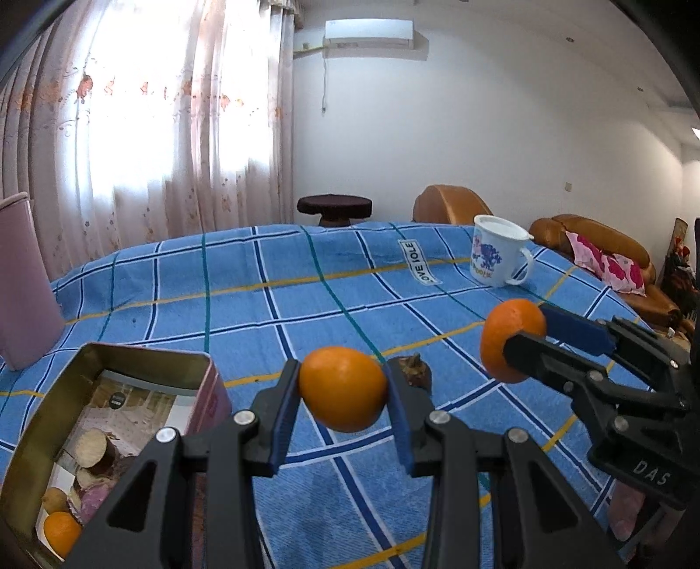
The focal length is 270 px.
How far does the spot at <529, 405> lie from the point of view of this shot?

roughly 6.9 in

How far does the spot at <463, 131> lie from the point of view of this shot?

roughly 75.1 in

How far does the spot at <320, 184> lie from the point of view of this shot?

roughly 94.2 in

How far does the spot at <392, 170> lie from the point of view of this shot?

roughly 87.9 in

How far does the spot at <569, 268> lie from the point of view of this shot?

roughly 13.6 in

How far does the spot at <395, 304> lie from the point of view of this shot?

roughly 12.7 in

